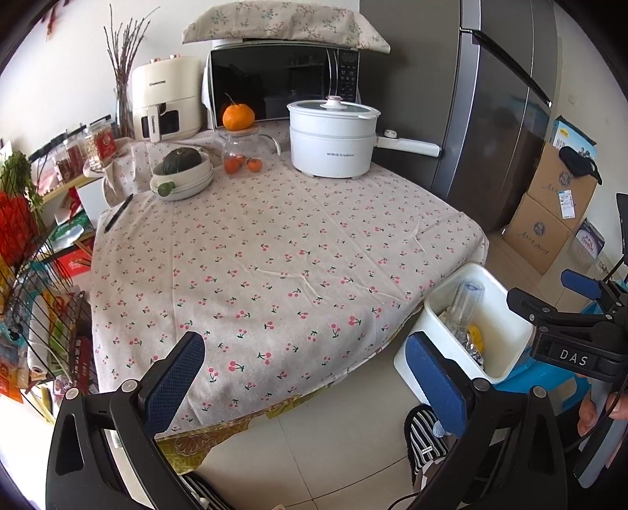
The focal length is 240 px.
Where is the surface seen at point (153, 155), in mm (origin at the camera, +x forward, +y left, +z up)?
(566, 465, 329)

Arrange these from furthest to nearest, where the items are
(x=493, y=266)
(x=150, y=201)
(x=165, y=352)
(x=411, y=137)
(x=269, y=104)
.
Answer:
(x=493, y=266) > (x=411, y=137) > (x=269, y=104) > (x=150, y=201) > (x=165, y=352)

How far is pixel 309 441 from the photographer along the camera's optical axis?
0.42m

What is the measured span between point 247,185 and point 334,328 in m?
0.44

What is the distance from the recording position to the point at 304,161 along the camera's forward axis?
570mm

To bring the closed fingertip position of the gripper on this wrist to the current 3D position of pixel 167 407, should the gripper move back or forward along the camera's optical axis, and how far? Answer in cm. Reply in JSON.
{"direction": "back", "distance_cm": 6.3}

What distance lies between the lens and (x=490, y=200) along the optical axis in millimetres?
770

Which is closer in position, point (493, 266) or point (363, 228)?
point (363, 228)

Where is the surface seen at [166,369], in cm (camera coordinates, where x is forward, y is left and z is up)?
(7.4, 5.3, -4.0)

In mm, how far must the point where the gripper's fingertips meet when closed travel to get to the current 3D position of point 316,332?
163

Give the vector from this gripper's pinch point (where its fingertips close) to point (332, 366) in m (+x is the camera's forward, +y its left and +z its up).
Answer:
(0.161, -0.033, -0.097)

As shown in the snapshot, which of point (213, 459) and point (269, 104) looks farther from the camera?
point (269, 104)

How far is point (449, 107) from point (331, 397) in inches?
32.58

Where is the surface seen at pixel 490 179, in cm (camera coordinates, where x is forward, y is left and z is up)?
(67.7, -69.5, 32.2)

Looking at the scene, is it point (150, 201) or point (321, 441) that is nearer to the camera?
point (321, 441)

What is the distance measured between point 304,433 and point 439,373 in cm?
48.8

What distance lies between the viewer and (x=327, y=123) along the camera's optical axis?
0.47 metres

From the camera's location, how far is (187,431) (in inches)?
8.11

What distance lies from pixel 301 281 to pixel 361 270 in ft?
0.31

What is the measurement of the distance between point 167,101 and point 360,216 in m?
0.67

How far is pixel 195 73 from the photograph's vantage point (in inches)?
20.33

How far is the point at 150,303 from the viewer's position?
0.983 ft

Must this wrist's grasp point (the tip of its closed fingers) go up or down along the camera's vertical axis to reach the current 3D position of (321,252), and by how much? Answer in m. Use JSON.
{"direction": "up", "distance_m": 0.056}

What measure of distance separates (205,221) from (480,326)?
26.53 inches

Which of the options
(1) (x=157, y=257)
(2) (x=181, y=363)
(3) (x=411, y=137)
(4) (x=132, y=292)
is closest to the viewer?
(2) (x=181, y=363)

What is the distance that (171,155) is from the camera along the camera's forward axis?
1.587ft

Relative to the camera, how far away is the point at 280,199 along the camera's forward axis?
0.52 m
